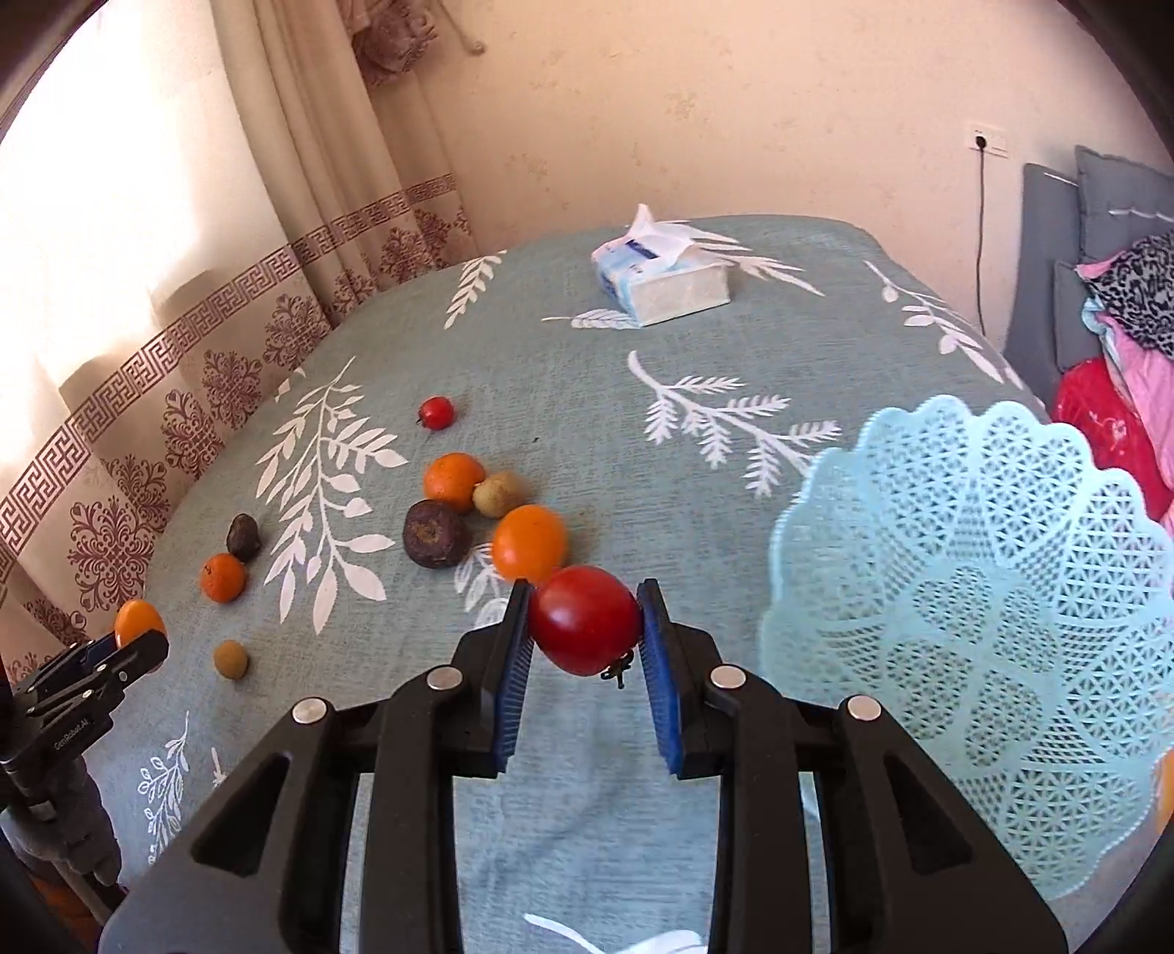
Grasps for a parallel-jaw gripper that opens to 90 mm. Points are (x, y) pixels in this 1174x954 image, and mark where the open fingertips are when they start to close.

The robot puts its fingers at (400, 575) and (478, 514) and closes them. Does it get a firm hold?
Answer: No

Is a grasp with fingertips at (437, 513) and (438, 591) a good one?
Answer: No

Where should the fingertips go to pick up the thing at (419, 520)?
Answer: [[399, 536], [489, 552]]

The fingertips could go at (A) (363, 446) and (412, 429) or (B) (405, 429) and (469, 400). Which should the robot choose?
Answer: B

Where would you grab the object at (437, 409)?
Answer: [[410, 426], [464, 407]]

